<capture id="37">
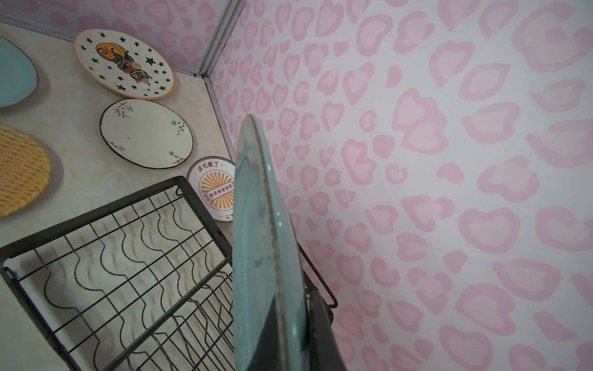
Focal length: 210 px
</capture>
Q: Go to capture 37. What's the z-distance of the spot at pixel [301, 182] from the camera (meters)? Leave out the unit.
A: 0.562
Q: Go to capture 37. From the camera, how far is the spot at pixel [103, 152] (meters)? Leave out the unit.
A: 0.470
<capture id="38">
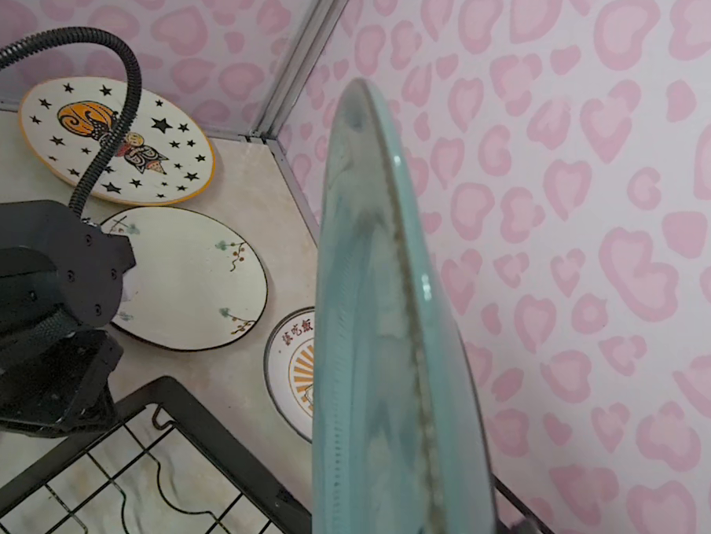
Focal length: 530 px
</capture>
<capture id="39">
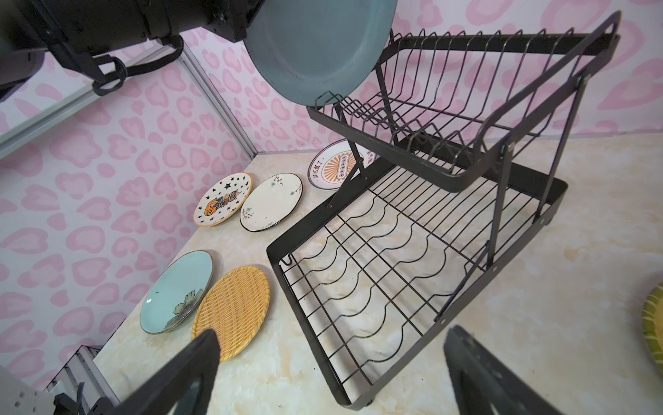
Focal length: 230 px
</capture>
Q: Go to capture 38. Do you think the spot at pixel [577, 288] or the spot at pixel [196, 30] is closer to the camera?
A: spot at pixel [577, 288]
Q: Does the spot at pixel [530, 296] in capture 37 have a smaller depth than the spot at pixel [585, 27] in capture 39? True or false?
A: True.
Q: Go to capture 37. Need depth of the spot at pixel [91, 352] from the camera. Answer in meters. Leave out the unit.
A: 0.328
